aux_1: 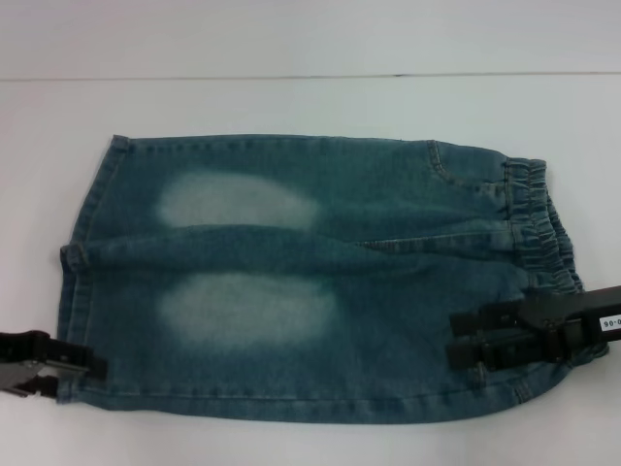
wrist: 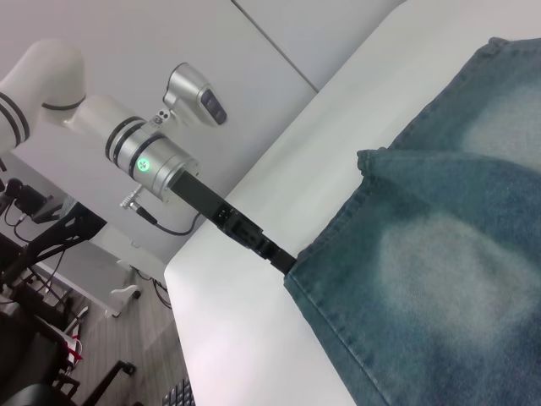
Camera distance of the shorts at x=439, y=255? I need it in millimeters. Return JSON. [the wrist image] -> {"result_mm": 395}
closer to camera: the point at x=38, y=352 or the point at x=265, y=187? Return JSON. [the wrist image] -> {"result": "point at x=265, y=187"}
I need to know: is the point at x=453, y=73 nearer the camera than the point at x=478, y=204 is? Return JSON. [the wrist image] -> {"result": false}
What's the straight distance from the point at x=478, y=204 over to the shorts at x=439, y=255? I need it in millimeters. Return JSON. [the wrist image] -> {"result_mm": 48}
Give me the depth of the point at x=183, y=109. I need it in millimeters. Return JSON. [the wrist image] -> {"result_mm": 763}
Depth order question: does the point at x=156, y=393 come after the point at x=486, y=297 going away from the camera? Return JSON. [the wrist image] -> {"result": true}
